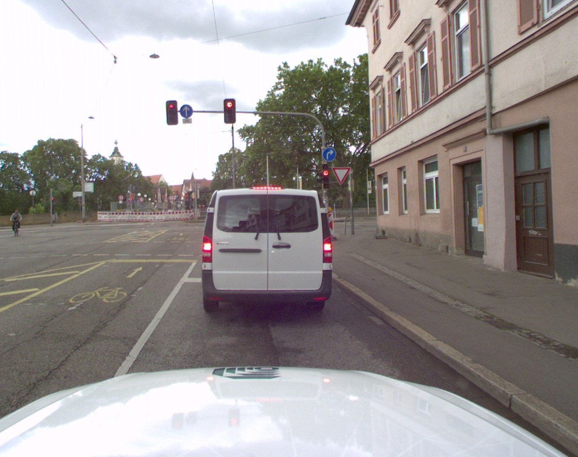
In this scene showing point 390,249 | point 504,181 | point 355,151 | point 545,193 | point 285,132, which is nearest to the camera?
point 545,193

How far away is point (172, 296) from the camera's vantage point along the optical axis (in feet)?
23.5

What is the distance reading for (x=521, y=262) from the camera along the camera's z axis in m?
9.66

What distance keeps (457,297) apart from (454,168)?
572 cm

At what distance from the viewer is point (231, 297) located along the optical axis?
5.40m

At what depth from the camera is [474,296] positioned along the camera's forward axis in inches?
285

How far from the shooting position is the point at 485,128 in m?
10.0

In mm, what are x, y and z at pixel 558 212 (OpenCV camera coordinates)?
(4887, -313, 8199)

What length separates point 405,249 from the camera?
45.4 feet

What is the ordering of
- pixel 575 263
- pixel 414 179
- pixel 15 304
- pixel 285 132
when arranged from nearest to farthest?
pixel 15 304, pixel 575 263, pixel 414 179, pixel 285 132

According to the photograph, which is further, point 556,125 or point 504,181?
point 504,181

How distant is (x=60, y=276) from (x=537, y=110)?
10711 mm

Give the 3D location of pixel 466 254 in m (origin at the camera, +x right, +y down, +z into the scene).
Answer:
(4.81, 0.68, 12.04)

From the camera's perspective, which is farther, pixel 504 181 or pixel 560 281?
pixel 504 181

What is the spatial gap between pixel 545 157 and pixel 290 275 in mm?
6288

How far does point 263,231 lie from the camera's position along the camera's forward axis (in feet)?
18.2

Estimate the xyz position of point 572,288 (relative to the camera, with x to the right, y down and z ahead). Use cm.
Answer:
(478, 100, 769)

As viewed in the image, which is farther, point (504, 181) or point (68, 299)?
point (504, 181)

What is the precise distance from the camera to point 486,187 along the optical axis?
10.3 metres

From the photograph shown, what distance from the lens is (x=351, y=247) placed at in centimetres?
1513

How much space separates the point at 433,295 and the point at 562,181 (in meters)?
3.27

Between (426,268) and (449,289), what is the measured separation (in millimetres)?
2373

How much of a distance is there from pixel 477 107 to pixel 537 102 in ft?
6.67
